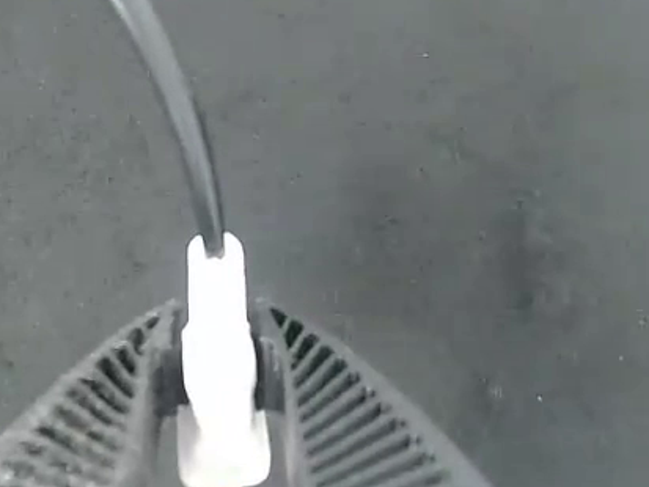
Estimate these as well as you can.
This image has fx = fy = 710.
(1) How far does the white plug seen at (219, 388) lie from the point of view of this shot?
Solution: 118 millimeters
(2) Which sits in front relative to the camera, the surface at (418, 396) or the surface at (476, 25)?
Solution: The surface at (418, 396)
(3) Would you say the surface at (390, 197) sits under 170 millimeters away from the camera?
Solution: No
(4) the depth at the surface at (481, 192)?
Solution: 244 millimeters
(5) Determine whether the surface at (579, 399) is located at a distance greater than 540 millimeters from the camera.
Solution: No
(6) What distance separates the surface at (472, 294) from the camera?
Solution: 234 millimeters
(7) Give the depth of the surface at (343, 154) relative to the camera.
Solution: 240 millimeters
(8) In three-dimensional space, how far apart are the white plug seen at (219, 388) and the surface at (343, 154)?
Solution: 136 millimeters
